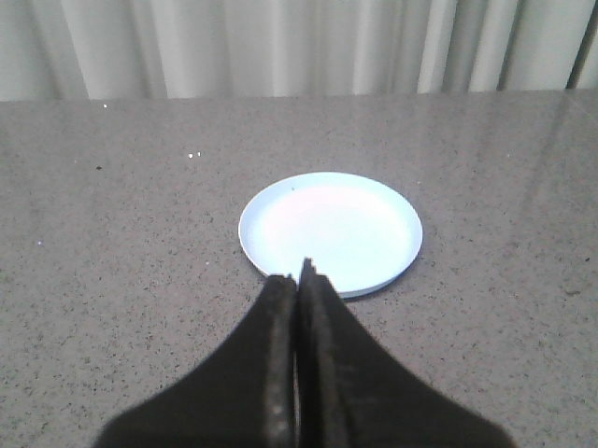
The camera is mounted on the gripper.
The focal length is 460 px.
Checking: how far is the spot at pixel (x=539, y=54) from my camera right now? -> Approximately 74.4cm.
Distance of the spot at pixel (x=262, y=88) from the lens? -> Approximately 75.8cm.
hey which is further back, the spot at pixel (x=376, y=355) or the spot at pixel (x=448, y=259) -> The spot at pixel (x=448, y=259).
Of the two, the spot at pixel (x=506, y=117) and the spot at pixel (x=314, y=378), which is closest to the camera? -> The spot at pixel (x=314, y=378).
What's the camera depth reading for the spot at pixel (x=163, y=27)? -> Approximately 69.0cm.
